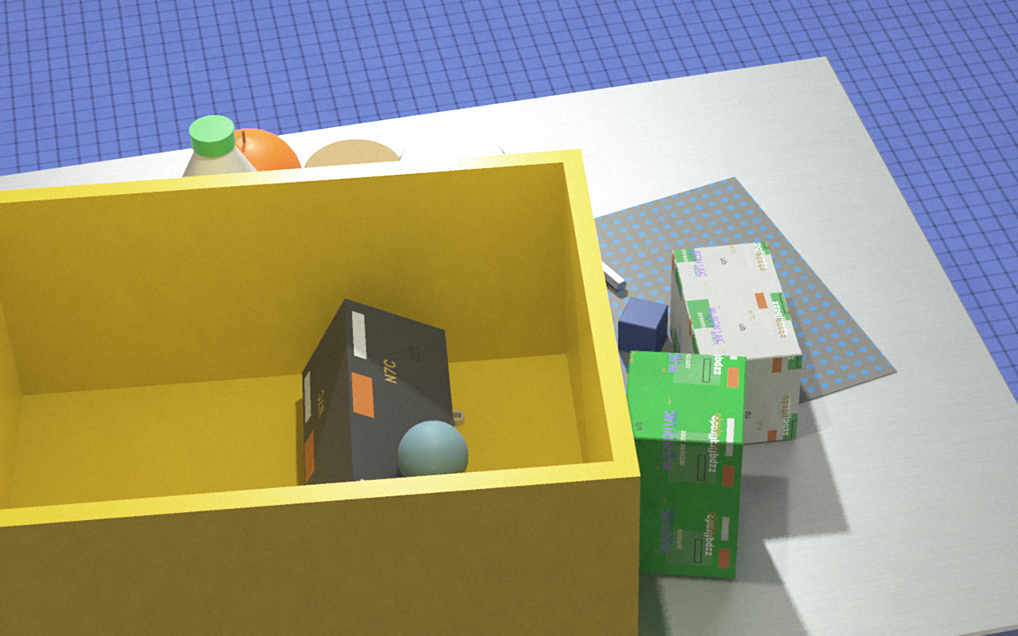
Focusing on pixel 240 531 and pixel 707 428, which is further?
pixel 707 428

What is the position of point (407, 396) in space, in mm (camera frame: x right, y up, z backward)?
(-64, -49, -1438)

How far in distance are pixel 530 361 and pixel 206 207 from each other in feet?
0.84

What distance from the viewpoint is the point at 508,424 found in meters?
1.53

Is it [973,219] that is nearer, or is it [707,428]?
[707,428]

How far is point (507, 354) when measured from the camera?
1.57 metres

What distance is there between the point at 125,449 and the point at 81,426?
40mm

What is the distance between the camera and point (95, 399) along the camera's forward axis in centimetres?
155.7

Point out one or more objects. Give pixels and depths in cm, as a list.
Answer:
- ball (433, 451): 135.2 cm

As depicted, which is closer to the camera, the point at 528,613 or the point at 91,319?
the point at 528,613

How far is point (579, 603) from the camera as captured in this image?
1319 mm

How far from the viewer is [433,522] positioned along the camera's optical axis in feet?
4.15

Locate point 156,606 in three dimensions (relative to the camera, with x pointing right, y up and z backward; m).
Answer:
(-0.199, -0.163, -1.290)

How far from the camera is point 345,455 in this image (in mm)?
1384

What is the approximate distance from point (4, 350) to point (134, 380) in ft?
0.32

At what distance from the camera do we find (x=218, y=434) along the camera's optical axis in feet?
5.01

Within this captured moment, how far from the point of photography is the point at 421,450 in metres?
1.35

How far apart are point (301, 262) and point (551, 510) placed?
0.32m
